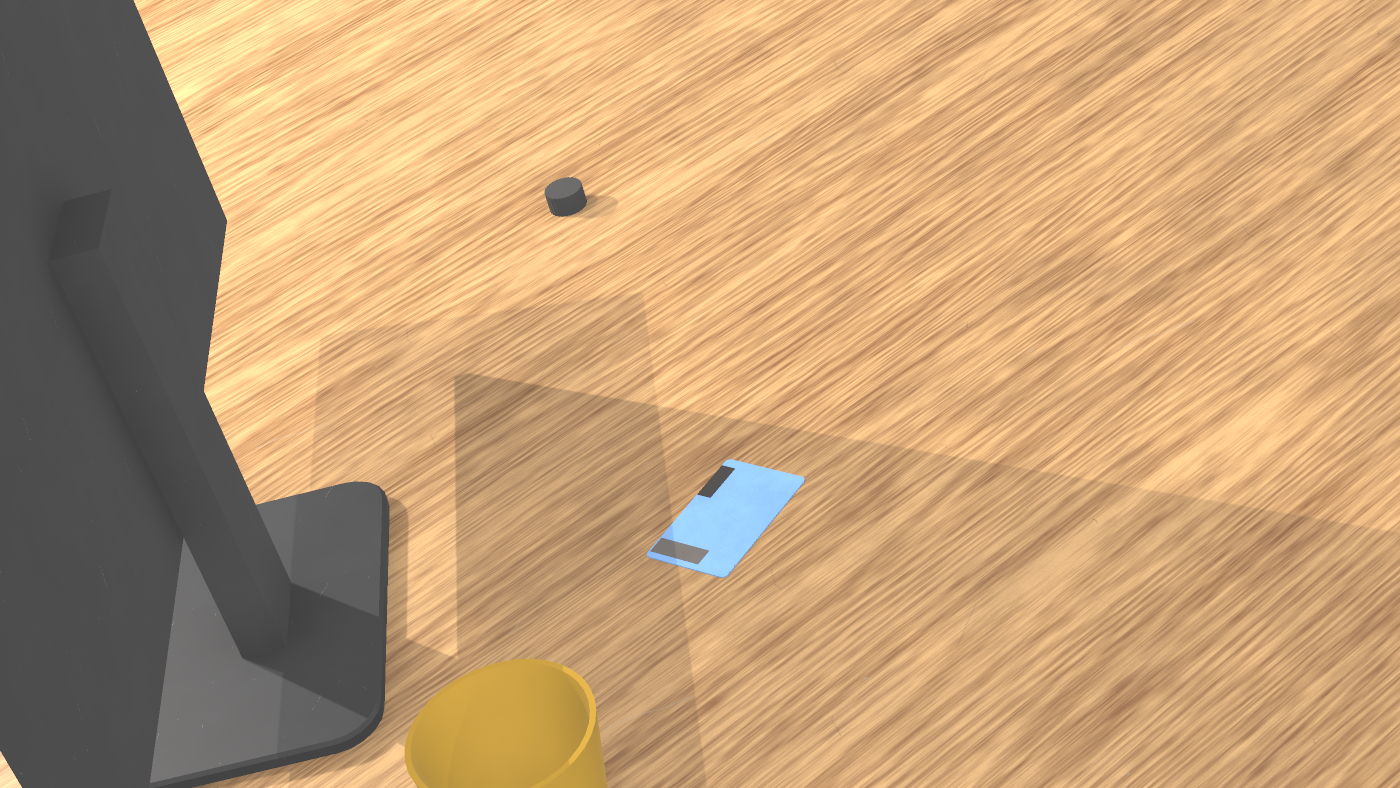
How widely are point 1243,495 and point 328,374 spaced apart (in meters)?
0.598

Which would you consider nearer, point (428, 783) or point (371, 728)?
point (428, 783)

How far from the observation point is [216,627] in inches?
51.13

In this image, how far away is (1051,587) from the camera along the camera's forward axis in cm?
118.4

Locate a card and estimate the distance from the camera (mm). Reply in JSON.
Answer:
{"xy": [726, 518], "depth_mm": 1285}

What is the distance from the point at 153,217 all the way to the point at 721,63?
0.519 m

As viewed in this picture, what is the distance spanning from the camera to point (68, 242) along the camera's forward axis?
112.2 centimetres

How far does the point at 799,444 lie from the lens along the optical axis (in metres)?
1.323

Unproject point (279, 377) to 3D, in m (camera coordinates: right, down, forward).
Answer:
(-0.272, -0.011, 1.501)

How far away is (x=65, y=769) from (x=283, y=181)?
79.1 centimetres

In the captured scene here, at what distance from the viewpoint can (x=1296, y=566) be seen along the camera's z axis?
115.6 cm

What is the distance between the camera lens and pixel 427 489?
4.497 ft

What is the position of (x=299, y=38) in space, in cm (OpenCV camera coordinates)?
(-32.6, -28.9, 188.6)

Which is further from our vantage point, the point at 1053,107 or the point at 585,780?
the point at 1053,107

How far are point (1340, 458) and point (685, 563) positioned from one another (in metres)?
0.351

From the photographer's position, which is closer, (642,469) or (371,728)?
(371,728)

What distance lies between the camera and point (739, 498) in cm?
129.6

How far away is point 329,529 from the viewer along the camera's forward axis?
1.345 metres

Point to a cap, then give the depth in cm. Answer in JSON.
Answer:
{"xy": [565, 196], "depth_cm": 156.7}
